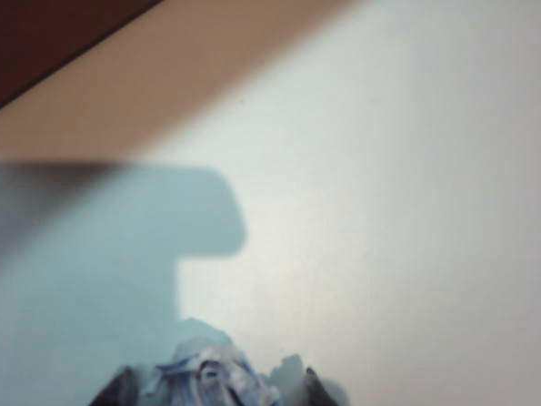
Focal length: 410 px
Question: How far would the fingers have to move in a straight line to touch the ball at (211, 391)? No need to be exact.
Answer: 1 cm

